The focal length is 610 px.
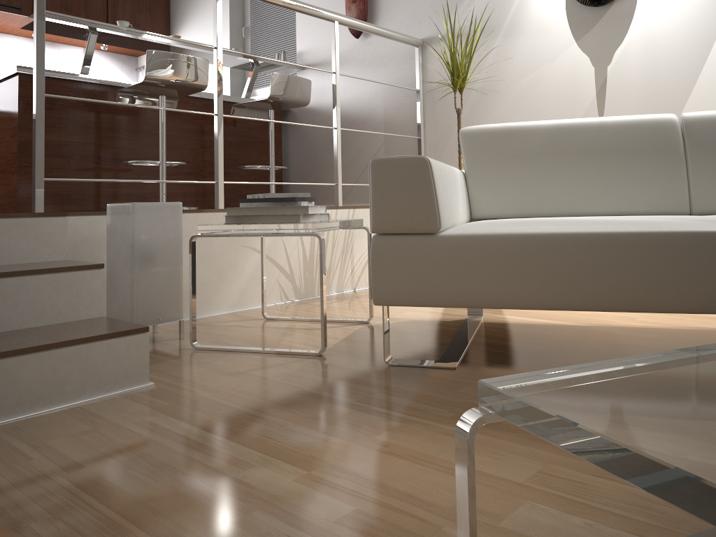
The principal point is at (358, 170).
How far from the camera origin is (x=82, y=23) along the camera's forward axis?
3378 mm

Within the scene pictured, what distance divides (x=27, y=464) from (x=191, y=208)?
2307mm

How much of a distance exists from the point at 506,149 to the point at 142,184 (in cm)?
247

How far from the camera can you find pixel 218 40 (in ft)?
8.94

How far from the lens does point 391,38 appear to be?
3.66 m

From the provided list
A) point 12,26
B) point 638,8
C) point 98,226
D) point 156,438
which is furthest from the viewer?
point 12,26

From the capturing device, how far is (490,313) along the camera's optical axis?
2.50 meters

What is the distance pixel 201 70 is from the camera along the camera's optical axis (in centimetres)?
342

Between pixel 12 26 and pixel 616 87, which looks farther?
pixel 12 26

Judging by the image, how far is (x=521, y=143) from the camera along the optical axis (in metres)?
2.14

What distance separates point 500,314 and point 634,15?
5.41 feet

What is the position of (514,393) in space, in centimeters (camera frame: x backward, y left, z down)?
(-64, -16, 23)

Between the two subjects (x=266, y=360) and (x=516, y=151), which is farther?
(x=516, y=151)

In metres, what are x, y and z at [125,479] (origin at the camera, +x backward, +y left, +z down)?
(-1.03, 0.39, 0.52)

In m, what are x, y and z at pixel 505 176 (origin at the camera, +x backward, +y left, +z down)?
(-2.12, -0.51, 0.02)

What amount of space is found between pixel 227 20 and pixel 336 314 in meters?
3.48

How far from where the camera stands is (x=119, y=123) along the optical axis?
3.68m

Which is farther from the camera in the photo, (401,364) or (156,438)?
(401,364)

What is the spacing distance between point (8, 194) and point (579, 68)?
123 inches

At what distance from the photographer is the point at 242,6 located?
17.6 feet

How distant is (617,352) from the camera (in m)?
1.81

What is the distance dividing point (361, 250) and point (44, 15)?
1895 mm

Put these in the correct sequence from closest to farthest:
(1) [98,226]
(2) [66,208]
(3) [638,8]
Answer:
(1) [98,226], (3) [638,8], (2) [66,208]
